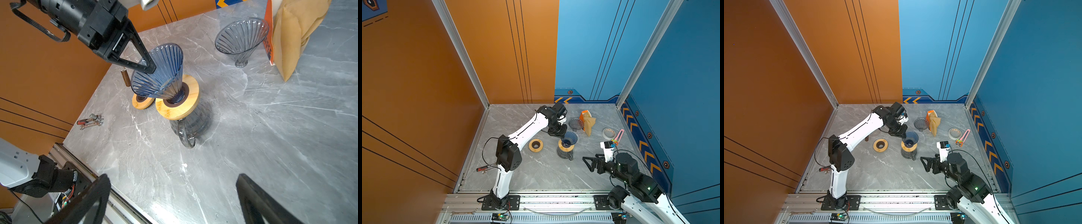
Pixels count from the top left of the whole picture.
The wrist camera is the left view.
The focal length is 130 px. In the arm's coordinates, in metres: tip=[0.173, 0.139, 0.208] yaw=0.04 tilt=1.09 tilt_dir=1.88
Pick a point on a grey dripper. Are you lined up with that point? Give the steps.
Grey dripper: pixel (241, 37)
Going straight down, the gripper lands at: (219, 186)
Error right in the image ≈ 0.125 m
Error up in the image ≈ 0.312 m
Image right, in the arm's axes = (cos(yaw), sin(yaw)) = (cos(0.04), sin(0.04)) = (0.999, 0.040)
Image up, in the arm's axes = (-sin(yaw), cos(yaw)) = (-0.040, 0.999)
Move = error right × image right + error up × image up = 0.125 × (0.999, 0.040) + 0.312 × (-0.040, 0.999) = (0.112, 0.317) m
New position = tip + move = (0.173, 0.139) + (0.112, 0.317) = (0.285, 0.456) m
Distance to move = √(0.112² + 0.317²) = 0.336 m
Lined up (within 0.02 m)? 0.336 ≥ 0.02, so no
